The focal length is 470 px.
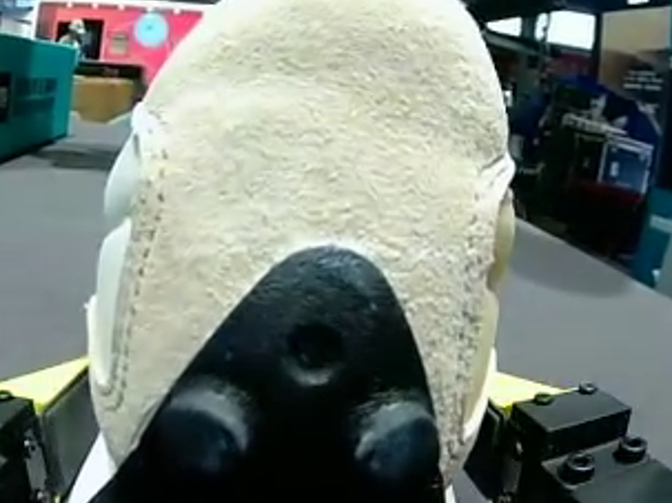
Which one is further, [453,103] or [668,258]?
[668,258]

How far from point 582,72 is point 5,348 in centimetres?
525.7

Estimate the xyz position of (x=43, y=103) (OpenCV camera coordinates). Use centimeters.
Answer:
(-38.0, -18.7, 50.3)

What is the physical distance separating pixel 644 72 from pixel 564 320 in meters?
4.664

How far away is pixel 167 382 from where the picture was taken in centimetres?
5.2

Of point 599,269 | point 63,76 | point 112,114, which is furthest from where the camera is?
point 112,114

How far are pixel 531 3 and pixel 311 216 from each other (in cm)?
297.0

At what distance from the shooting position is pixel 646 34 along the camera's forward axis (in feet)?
11.273

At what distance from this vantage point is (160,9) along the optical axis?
4.816 metres

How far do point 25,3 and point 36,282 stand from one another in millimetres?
5668

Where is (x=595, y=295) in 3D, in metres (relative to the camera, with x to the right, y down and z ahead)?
(0.193, 0.037, 0.311)

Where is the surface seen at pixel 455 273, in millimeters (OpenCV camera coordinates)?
(15, 3, 56)

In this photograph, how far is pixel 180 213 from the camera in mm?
53

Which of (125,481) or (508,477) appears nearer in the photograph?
(125,481)

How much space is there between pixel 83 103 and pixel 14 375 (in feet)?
10.430

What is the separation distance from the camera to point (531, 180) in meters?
2.795

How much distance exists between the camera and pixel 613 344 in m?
0.233

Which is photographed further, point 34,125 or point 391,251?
point 34,125

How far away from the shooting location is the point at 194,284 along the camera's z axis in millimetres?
53

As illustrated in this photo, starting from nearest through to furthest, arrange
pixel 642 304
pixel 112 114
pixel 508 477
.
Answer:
pixel 508 477, pixel 642 304, pixel 112 114

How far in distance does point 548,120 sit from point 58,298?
9.727 ft

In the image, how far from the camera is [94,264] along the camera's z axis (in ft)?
0.756

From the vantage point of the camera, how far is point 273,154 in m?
0.053
